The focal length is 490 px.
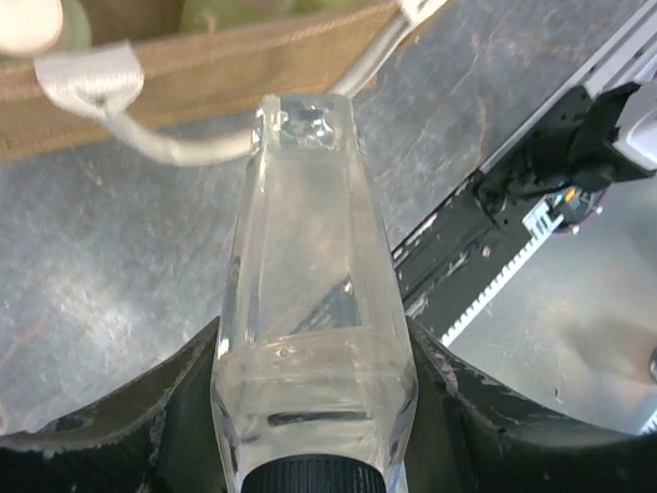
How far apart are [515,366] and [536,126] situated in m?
0.290

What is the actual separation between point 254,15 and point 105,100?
14.7 centimetres

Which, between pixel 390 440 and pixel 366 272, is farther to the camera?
pixel 366 272

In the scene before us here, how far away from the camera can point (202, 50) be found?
21.3cm

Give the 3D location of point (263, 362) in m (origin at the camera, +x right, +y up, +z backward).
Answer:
(-0.015, -0.027, -0.114)

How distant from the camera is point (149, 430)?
0.218ft

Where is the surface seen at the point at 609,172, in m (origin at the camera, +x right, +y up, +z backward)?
(0.261, 0.069, -0.453)

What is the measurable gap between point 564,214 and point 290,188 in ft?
1.759

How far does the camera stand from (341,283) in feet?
0.426

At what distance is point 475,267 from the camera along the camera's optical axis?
0.561 m

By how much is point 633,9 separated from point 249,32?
0.610m

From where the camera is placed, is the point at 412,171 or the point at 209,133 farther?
the point at 412,171

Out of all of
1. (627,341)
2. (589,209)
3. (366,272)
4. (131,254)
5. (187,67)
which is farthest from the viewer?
(627,341)

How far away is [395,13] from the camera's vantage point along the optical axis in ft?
0.777

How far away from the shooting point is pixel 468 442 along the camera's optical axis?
2.64 inches

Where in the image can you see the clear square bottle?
(312, 293)

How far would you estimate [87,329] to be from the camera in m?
0.423

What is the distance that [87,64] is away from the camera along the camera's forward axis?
19.5 cm
